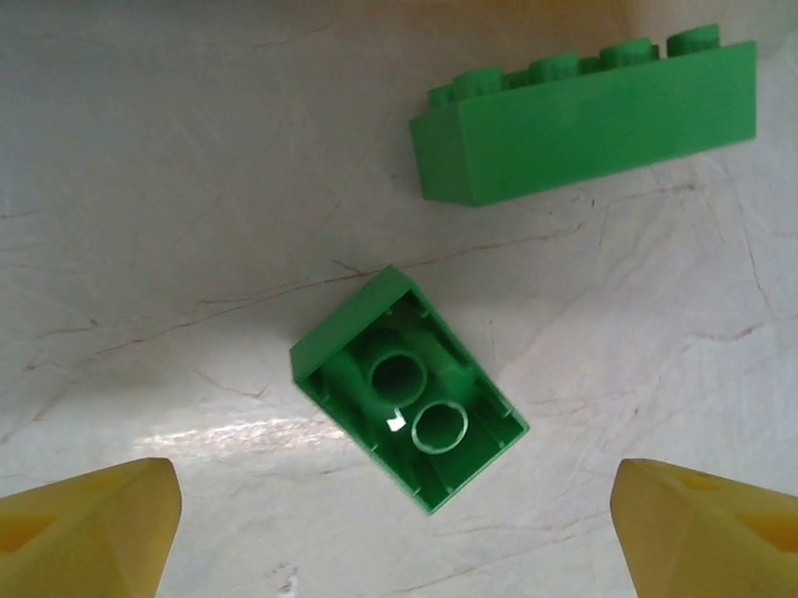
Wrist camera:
Along the camera's left-right direction, which way would the small green plastic brick at pixel (383,364) have to move to get closer to the green lego at pixel (564,121): right or left?
right
If someone blew on the green lego at pixel (564,121) from the side facing the middle of the photo, which way would it drift in the image, left or right?
right
If a gradient fades the image to black at its bottom edge, which of the small green plastic brick at pixel (383,364) or the green lego at pixel (564,121) would be dimmed more?
the small green plastic brick
